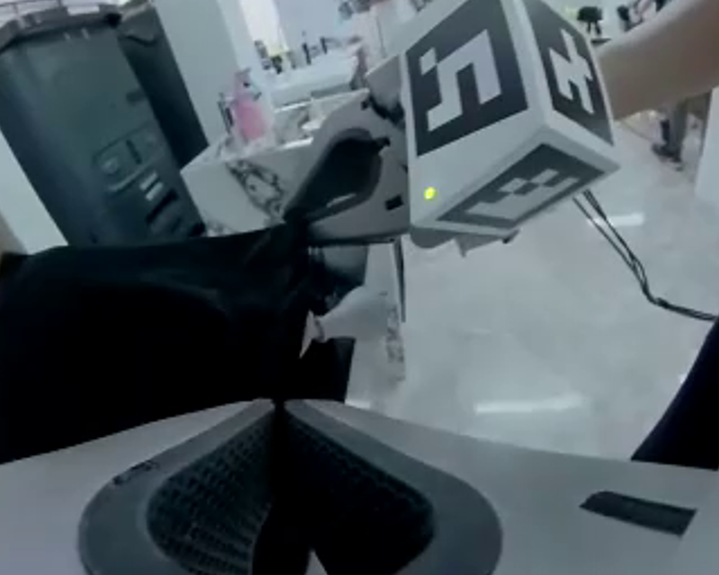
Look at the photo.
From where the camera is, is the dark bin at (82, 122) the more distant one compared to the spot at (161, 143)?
nope
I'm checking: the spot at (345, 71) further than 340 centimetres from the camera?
nope
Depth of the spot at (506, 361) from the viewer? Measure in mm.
1105 millimetres
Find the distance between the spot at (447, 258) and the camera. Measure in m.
1.480 metres
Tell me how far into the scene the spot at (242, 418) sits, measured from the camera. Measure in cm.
9.6 centimetres
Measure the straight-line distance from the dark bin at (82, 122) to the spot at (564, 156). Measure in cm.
108.4 centimetres
